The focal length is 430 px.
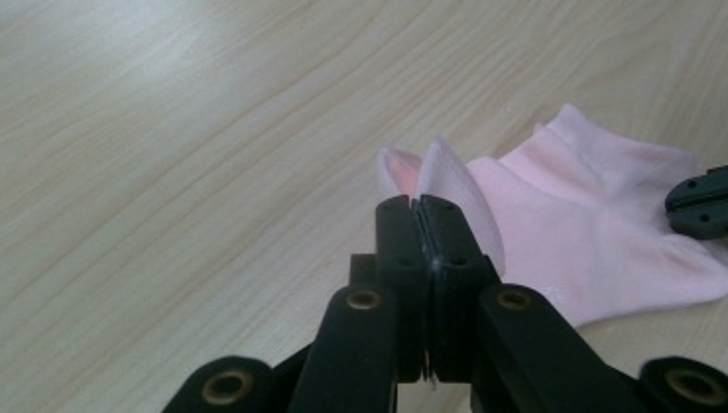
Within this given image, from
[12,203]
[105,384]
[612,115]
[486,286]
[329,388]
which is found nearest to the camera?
[329,388]

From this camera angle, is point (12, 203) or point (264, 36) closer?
point (12, 203)

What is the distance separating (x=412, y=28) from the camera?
23.6cm

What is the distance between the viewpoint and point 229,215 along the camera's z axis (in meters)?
0.187

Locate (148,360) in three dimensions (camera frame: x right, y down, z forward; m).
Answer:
(-0.080, 0.058, 0.160)

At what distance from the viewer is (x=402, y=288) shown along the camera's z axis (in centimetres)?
8.1

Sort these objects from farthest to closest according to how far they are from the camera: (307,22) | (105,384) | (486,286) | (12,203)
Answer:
(307,22), (12,203), (105,384), (486,286)

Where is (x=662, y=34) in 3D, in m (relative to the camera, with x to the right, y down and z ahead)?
(0.173, -0.100, 0.241)

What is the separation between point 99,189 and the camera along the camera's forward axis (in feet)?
0.624

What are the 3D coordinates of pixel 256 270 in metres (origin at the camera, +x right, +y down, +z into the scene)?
(-0.044, 0.026, 0.177)

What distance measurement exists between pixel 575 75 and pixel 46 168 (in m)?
0.263

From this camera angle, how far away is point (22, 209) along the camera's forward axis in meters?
0.185

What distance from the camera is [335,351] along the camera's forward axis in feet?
0.203

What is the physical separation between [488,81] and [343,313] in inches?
7.32

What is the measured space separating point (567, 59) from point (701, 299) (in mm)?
135

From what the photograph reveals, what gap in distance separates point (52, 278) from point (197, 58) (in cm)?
12.3

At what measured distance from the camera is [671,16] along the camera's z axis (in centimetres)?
24.7

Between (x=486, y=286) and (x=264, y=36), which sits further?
(x=264, y=36)

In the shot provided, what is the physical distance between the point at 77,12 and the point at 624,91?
0.297 metres

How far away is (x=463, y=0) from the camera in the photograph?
9.68 inches

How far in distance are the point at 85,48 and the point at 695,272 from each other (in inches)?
11.99

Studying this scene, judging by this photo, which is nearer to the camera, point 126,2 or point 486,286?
point 486,286

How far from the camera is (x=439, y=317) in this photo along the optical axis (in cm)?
8.0
